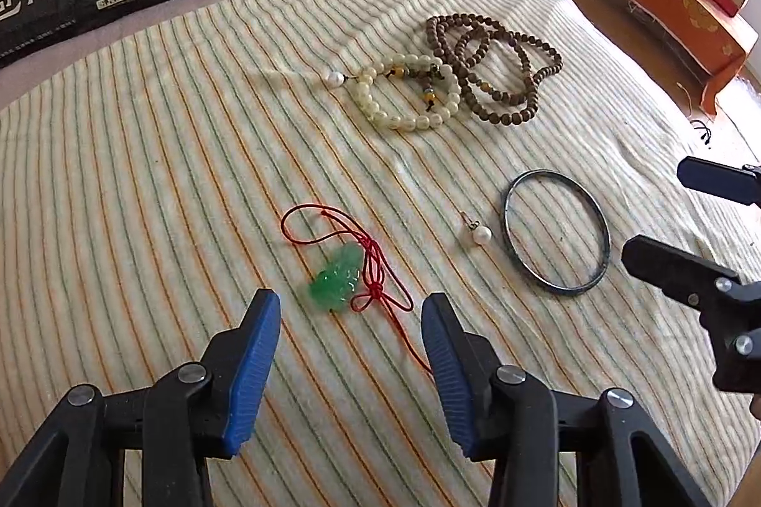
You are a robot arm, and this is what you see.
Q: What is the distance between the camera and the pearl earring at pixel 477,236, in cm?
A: ~16 cm
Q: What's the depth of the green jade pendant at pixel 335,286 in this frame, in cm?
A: ~15 cm
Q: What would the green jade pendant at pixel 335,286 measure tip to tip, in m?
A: ~0.03 m
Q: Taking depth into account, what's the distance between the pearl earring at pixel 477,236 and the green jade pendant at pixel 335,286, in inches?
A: ~3 in
